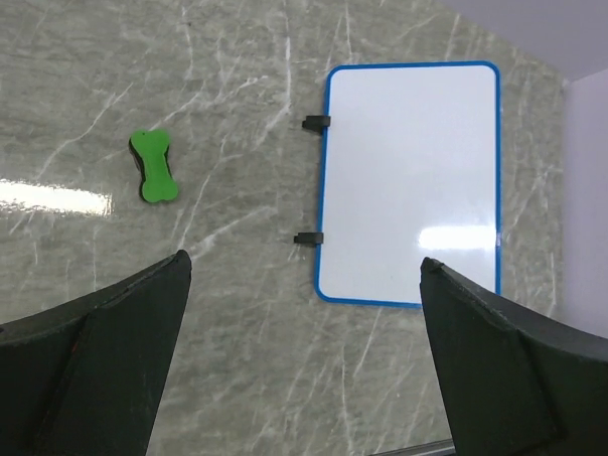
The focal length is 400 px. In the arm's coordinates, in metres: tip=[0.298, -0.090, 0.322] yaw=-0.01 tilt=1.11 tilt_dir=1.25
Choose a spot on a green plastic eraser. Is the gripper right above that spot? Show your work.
Green plastic eraser: at (148, 145)
Where the gripper would land: (161, 268)
Offset right in the picture ≈ -0.024 m
Offset up in the picture ≈ 0.122 m
Picture right, in the arm's axes = (cos(yaw), sin(yaw)) = (cos(-0.01), sin(-0.01)) = (1.000, -0.010)
Picture up, in the arm's axes = (-sin(yaw), cos(yaw)) = (0.010, 1.000)
Move = offset right × picture right + offset up × picture up = -0.024 × (1.000, -0.010) + 0.122 × (0.010, 1.000) = (-0.023, 0.122) m
Target = tip + move = (0.298, -0.090) + (-0.023, 0.122) = (0.275, 0.032) m
Distance to move = √((-0.023)² + 0.122²) = 0.124 m
Lined up (within 0.02 m)? 0.124 ≥ 0.02, so no
